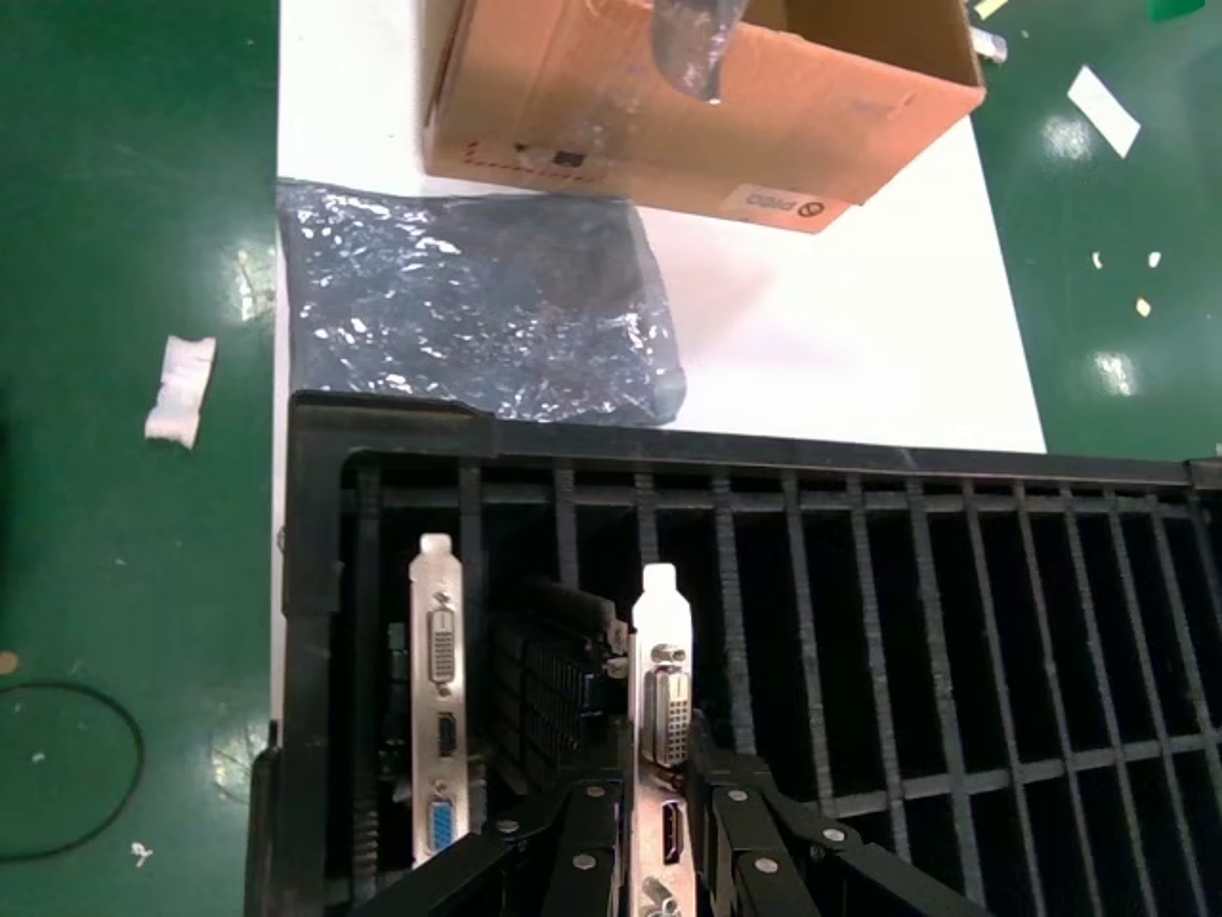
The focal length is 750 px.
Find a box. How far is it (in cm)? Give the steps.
Position in the image: (554, 100)
Edges: (430, 116), (965, 116)
Span in the image = 965 - 430 = 535 px
True span ~ 32.1 cm
Depth = focal length * true span / span in the image = 750 * 32.1 / 535 = 45.0 cm
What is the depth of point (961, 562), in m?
0.41
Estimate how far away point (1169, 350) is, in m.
1.95
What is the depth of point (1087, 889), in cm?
37.9
